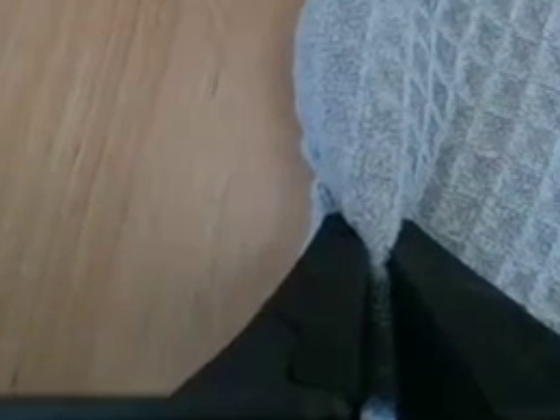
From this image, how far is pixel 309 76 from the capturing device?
10.5cm

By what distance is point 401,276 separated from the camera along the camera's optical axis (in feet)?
0.294

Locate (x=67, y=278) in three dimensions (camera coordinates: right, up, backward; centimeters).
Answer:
(-2.8, -0.9, -9.6)

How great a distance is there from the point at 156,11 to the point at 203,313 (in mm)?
44

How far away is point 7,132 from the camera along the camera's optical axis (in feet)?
0.314

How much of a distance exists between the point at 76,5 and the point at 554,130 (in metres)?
0.077

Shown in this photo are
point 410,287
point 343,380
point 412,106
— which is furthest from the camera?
point 412,106

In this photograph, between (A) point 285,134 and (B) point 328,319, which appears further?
(A) point 285,134

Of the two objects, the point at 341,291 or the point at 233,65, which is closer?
the point at 341,291

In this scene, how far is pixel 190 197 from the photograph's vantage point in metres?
0.101

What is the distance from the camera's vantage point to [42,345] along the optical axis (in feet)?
0.312

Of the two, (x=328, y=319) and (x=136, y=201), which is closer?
(x=328, y=319)

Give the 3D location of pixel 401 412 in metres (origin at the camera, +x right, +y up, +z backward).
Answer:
(0.016, -0.026, -0.093)

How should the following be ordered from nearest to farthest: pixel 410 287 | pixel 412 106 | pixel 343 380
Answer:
1. pixel 343 380
2. pixel 410 287
3. pixel 412 106

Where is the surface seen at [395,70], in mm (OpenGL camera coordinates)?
(18, 21, -105)

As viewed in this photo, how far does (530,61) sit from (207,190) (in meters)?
0.058

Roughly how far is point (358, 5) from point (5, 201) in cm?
5.8

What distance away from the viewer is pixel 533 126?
0.369 feet

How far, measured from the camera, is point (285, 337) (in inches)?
2.79

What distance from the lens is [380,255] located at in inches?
3.89

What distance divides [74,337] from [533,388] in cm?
6.0

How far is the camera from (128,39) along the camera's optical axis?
0.100 m

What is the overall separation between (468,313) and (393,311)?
0.020m
